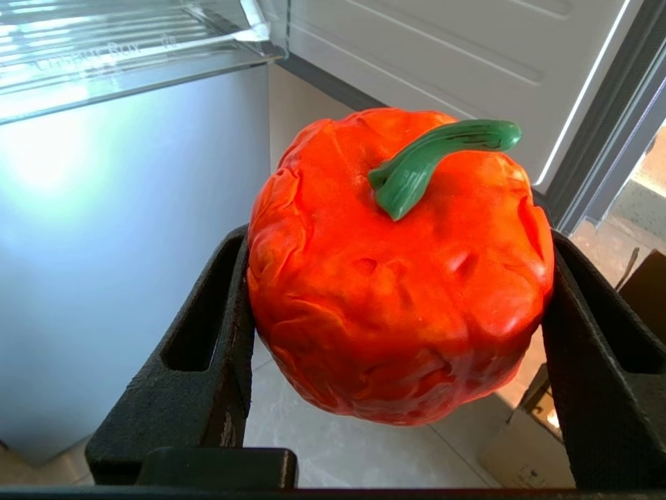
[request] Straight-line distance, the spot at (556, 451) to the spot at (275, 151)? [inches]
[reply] 30 inches
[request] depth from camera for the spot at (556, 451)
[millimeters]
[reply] 780 millimeters
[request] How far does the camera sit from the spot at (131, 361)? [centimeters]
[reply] 95 centimeters
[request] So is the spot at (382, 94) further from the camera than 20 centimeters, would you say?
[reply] yes
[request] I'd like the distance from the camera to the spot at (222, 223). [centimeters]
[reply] 89 centimeters
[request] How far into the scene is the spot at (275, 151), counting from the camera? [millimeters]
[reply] 876 millimeters
